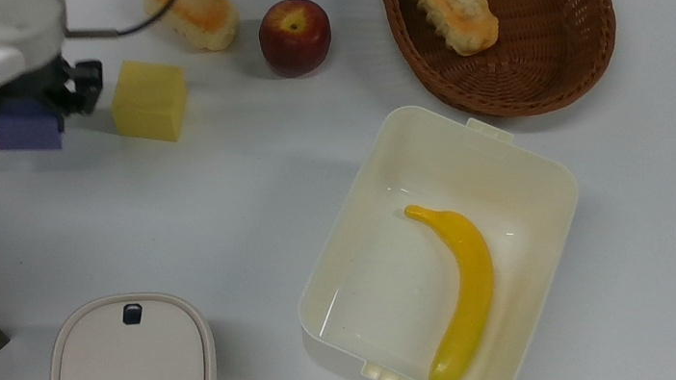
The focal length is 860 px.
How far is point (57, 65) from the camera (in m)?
0.695
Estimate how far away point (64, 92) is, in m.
0.788
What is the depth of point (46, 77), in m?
0.687
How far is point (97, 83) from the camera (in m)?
0.743
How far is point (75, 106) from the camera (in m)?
0.783
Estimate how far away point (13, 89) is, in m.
0.681
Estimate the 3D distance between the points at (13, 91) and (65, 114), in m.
0.104
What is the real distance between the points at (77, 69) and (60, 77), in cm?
2.2
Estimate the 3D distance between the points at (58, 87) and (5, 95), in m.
0.058
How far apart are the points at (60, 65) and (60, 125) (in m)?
0.120
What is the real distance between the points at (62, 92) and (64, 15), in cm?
16.2
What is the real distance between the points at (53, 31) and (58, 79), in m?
0.106
